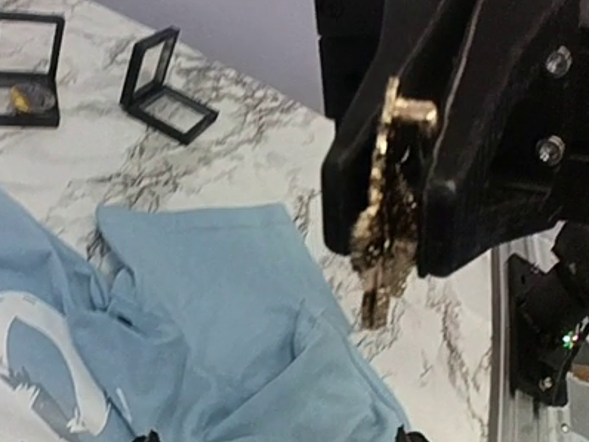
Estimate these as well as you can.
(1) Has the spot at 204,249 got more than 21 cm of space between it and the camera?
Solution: yes
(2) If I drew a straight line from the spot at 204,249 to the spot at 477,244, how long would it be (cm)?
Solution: 30.6 cm
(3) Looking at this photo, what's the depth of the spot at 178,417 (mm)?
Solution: 263 mm
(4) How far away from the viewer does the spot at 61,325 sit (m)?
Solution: 0.274 m
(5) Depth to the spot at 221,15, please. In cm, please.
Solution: 63.3 cm
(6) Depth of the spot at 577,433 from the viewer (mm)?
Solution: 384 mm
